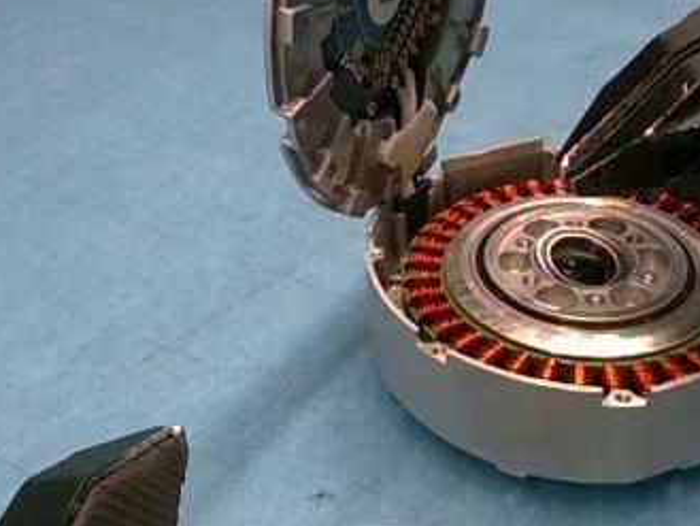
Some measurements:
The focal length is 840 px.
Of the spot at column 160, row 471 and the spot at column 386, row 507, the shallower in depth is the spot at column 160, row 471.
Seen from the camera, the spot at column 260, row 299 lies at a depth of 22.0 cm.
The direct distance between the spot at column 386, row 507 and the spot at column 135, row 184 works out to 15.3 cm.
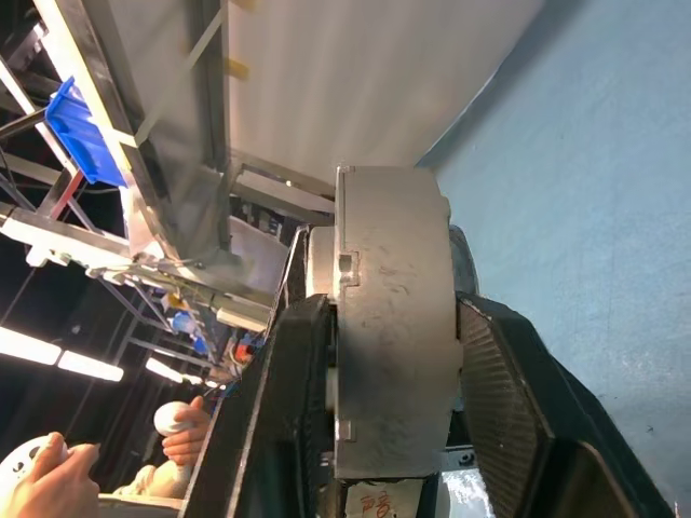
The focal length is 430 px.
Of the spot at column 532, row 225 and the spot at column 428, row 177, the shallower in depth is the spot at column 428, row 177.
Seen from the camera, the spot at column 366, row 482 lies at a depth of 10.4 cm.
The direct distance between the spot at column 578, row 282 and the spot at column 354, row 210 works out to 27.7 cm.
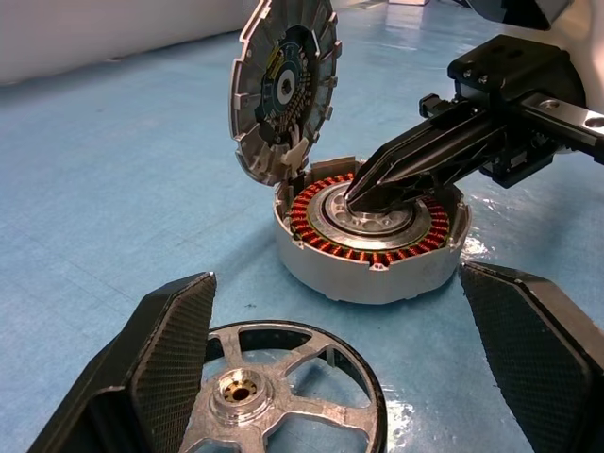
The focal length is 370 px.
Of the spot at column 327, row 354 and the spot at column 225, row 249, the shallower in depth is the spot at column 327, row 354.
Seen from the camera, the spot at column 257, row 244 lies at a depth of 20.6 cm.
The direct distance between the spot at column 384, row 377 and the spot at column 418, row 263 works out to 4.7 cm.
